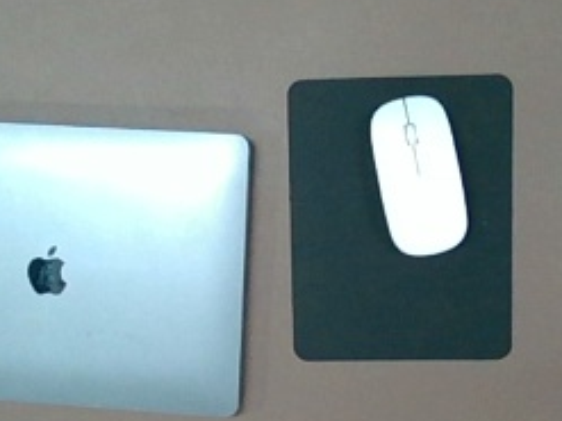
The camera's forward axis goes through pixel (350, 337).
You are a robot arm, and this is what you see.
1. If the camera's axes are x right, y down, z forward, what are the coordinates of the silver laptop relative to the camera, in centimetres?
-23.5, -5.5, 67.0
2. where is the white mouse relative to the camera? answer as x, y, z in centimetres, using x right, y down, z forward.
4.7, -12.4, 62.5
